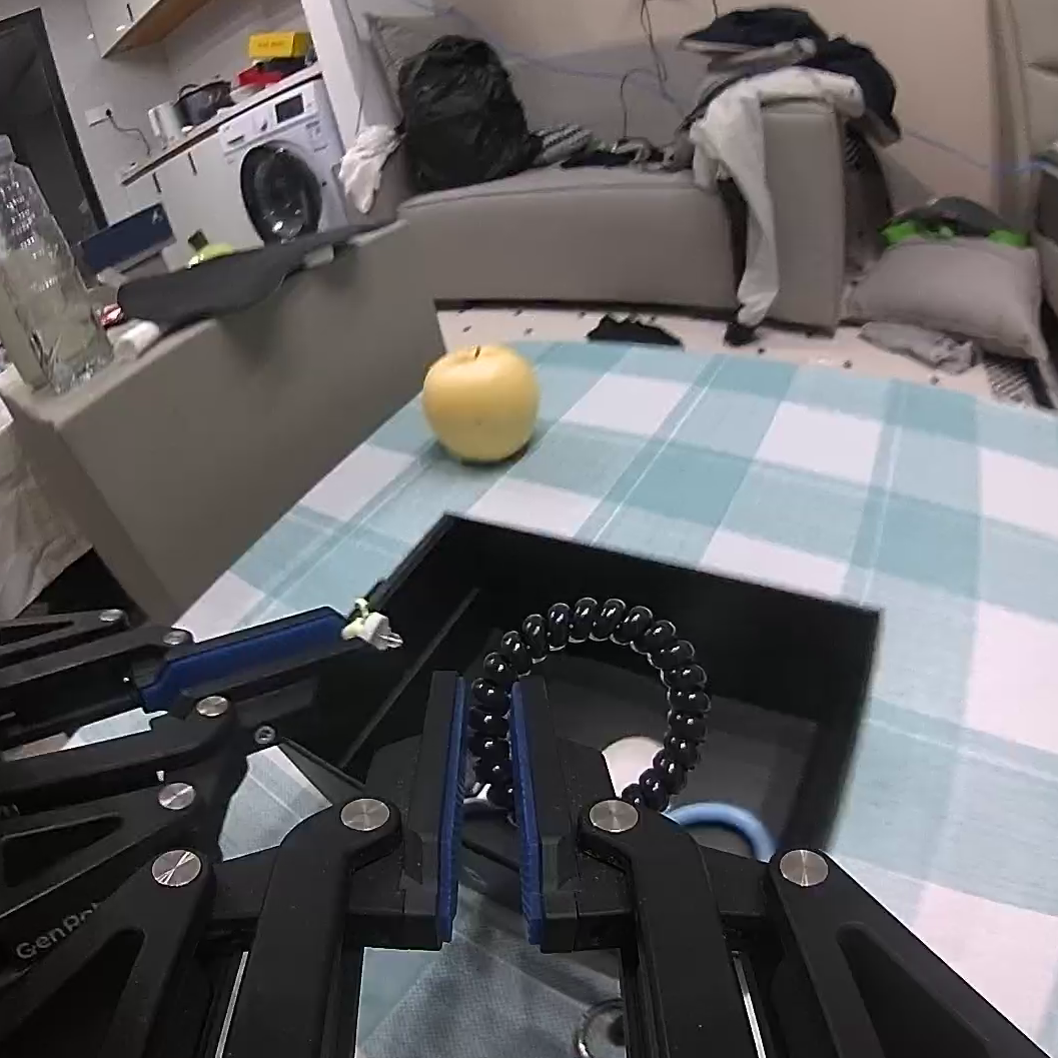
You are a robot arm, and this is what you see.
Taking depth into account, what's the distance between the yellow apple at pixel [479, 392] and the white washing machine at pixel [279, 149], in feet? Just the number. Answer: 6.5
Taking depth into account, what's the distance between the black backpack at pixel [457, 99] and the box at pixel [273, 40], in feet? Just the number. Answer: 3.2
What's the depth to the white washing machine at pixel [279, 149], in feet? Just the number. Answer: 5.7
